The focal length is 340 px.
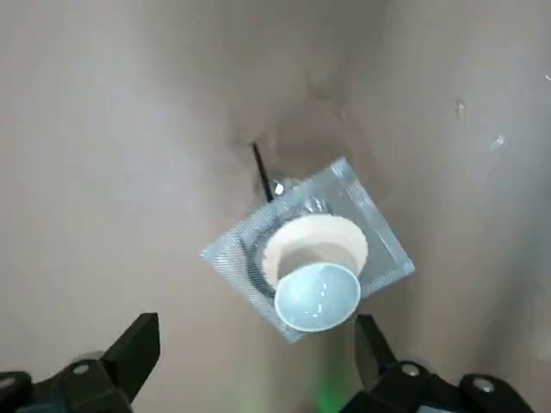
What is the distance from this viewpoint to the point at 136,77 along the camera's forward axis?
0.986 feet

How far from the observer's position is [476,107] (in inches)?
14.20

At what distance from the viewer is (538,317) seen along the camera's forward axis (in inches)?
21.49

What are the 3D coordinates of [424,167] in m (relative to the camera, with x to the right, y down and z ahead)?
(0.171, -0.051, 0.386)

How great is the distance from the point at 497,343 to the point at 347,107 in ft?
1.648

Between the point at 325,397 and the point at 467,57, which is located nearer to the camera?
the point at 467,57

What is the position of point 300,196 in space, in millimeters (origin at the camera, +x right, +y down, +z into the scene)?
(17, -10, 236)

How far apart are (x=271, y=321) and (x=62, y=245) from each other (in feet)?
0.824

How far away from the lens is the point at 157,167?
0.341 meters

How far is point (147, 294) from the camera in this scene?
41.4 cm

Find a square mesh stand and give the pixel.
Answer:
[230, 254]

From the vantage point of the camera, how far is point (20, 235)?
354 millimetres

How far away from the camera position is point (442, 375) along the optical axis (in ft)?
1.916

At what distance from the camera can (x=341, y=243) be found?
0.258 meters

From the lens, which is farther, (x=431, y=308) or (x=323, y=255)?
(x=431, y=308)

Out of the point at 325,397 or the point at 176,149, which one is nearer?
the point at 176,149

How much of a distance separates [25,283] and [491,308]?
2.114 ft

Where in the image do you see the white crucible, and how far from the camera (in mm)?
(316, 292), 251 mm

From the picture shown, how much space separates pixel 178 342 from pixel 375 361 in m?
0.412
